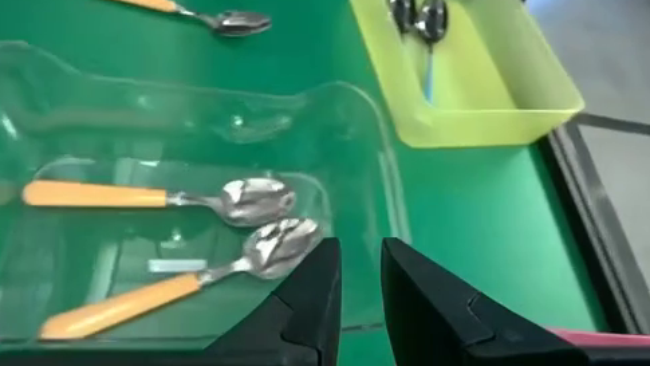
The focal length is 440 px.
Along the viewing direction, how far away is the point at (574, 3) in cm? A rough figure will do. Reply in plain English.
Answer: Depth: 243 cm.
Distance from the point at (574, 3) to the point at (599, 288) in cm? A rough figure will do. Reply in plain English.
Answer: Approximately 258 cm.
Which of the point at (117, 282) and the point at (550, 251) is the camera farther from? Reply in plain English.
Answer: I think the point at (550, 251).
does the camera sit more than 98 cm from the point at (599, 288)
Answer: No
